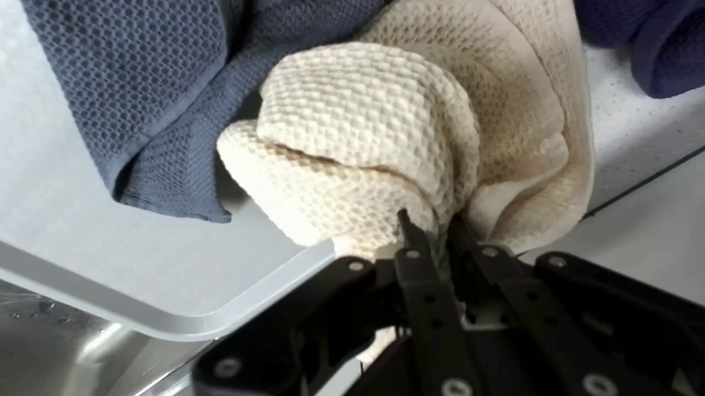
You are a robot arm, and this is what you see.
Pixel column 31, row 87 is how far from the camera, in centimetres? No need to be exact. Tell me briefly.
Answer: The depth of pixel column 31, row 87 is 23 centimetres.
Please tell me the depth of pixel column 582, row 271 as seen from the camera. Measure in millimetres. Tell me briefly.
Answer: The camera is separated from pixel column 582, row 271 by 112 millimetres.
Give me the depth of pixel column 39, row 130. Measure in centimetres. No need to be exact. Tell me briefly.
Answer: Along the camera's viewing axis, pixel column 39, row 130 is 25 centimetres out.
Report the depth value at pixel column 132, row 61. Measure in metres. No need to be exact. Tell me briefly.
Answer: The z-distance from the camera to pixel column 132, row 61 is 0.22 metres.
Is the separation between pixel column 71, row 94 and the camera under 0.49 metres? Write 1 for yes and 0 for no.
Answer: 1
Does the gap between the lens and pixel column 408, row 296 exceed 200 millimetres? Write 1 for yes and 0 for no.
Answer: 0
